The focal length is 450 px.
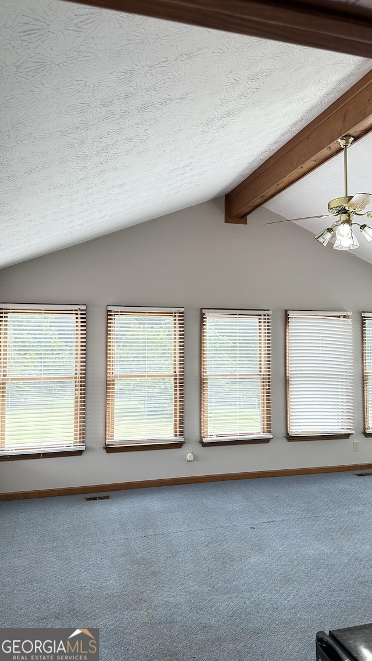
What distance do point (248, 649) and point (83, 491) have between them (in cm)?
295

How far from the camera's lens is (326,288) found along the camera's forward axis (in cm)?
609

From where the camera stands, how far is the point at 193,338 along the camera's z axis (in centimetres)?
555

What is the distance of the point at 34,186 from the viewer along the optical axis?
7.92ft

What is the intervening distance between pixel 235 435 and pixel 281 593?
258cm

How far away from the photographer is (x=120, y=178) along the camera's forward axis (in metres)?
3.10

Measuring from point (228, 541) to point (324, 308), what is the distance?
3394mm

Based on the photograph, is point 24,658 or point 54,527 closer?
point 24,658

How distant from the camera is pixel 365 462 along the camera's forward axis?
611 cm

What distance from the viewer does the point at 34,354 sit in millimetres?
4930

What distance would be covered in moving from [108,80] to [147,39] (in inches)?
8.2

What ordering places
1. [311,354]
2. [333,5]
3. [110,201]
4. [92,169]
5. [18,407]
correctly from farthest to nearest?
[311,354], [18,407], [110,201], [92,169], [333,5]

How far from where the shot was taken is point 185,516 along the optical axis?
4.41 metres

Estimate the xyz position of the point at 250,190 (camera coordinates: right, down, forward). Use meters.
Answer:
(0.71, -1.55, 4.98)

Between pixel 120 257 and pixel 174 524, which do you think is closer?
pixel 174 524

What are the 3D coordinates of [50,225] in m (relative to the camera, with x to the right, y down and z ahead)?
(-1.08, -0.84, 3.60)

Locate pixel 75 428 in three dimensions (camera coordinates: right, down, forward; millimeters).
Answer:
(-1228, 1099, 5039)

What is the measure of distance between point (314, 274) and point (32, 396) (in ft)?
12.7

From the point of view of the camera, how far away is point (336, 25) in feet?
3.79

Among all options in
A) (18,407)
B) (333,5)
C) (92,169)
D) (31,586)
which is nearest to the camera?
(333,5)

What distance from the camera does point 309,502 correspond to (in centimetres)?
481

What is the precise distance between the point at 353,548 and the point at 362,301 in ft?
11.4
